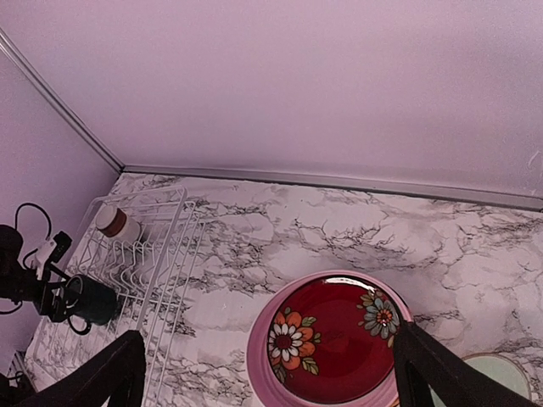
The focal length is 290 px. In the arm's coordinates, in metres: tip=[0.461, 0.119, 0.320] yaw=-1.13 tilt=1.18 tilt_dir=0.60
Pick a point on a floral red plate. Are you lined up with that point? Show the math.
Floral red plate: pixel (333, 331)
Spot straight below the gripper: (348, 379)
Error right in the image ≈ -0.014 m
Error up in the image ≈ 0.062 m
Image right, in the arm's axes = (cos(yaw), sin(yaw)) = (cos(-1.13), sin(-1.13)) = (0.427, -0.904)
Image up, in the arm's axes = (-sin(yaw), cos(yaw)) = (0.904, 0.427)
Move = error right × image right + error up × image up = -0.014 × (0.427, -0.904) + 0.062 × (0.904, 0.427) = (0.050, 0.039) m
Goal = tip + move = (0.461, 0.119) + (0.050, 0.039) = (0.511, 0.158) m
Distance to move = √(0.050² + 0.039²) = 0.063 m
Lined up (within 0.02 m)? 0.063 ≥ 0.02, so no
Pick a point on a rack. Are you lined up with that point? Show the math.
Rack: pixel (161, 253)
Spot straight below the gripper: (348, 379)
Error right in the image ≈ -0.274 m
Error up in the image ≈ 0.208 m
Image right, in the arm's axes = (cos(yaw), sin(yaw)) = (cos(-1.13), sin(-1.13)) = (0.427, -0.904)
Image up, in the arm's axes = (-sin(yaw), cos(yaw)) = (0.904, 0.427)
Move = error right × image right + error up × image up = -0.274 × (0.427, -0.904) + 0.208 × (0.904, 0.427) = (0.071, 0.337) m
Goal = tip + move = (0.461, 0.119) + (0.071, 0.337) = (0.532, 0.456) m
Distance to move = √(0.071² + 0.337²) = 0.344 m
Lined up (within 0.02 m)? 0.344 ≥ 0.02, so no
